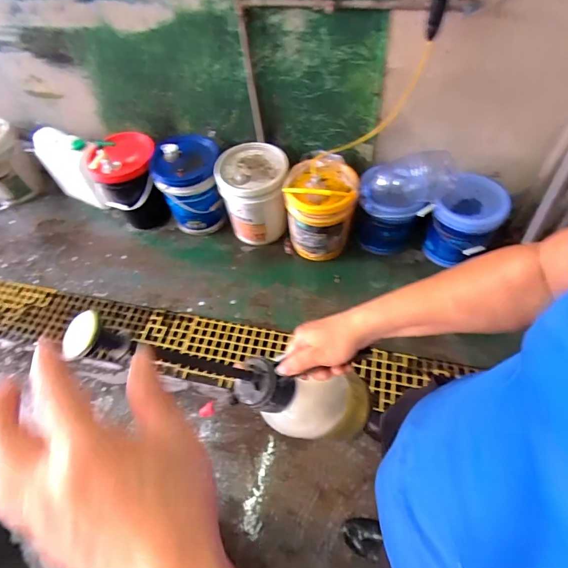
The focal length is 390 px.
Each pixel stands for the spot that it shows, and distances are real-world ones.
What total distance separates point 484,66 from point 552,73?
0.870 ft

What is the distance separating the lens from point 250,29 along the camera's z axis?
137.9 cm

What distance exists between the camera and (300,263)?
188.4 cm

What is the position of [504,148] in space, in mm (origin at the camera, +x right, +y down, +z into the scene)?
(916, -566, 1621)

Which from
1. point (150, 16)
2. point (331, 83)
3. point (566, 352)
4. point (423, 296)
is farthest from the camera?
point (331, 83)

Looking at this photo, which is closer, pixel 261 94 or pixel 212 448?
pixel 212 448

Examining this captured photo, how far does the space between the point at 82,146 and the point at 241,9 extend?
3.056ft

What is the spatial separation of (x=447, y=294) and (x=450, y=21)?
4.040 ft

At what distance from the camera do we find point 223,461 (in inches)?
55.24

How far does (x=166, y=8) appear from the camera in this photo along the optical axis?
128.5 centimetres

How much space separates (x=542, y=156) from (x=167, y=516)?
76.22 inches

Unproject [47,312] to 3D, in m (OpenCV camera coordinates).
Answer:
(-1.084, 0.130, 1.746)

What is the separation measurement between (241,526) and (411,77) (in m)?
1.729

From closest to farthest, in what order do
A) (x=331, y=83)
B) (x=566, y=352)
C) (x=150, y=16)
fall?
(x=566, y=352) < (x=150, y=16) < (x=331, y=83)

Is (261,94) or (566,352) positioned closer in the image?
(566,352)

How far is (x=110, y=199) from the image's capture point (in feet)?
5.759

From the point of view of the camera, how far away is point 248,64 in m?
1.512

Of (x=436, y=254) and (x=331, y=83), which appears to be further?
(x=436, y=254)

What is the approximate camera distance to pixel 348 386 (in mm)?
646

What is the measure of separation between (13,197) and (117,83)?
96.1 centimetres

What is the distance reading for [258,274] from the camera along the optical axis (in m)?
1.852

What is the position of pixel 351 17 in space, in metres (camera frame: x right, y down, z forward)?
(0.234, -0.932, 1.331)

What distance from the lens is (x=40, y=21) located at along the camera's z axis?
4.543ft
